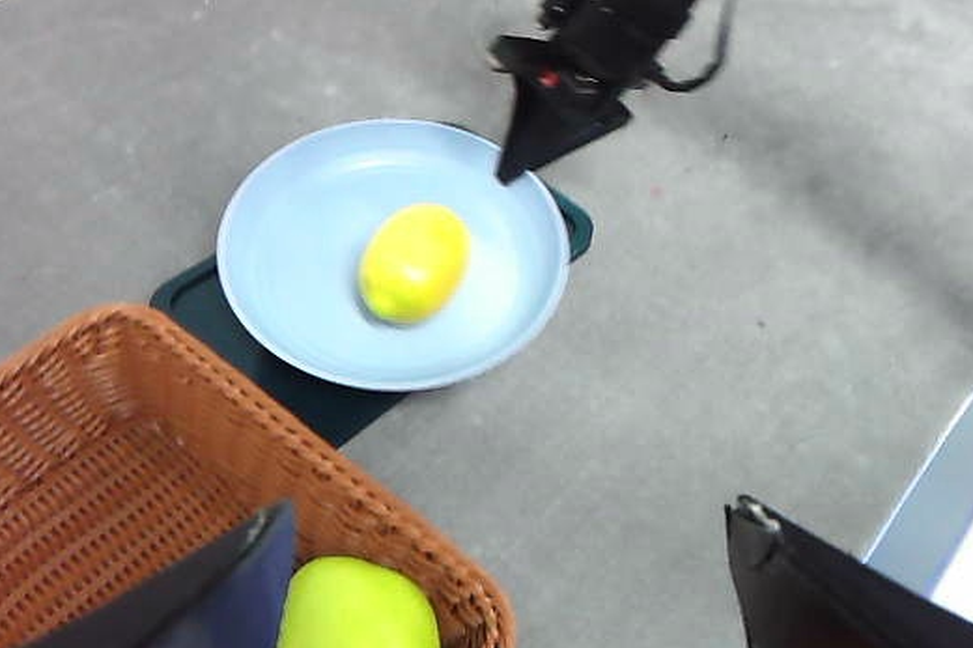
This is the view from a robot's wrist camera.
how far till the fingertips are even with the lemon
39.0 cm

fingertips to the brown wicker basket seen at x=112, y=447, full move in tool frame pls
left by 22.1 cm, then down by 14.0 cm, then forward by 30.8 cm

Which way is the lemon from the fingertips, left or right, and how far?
left by 6.0 cm

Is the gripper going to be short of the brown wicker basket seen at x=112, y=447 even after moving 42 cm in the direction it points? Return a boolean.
false

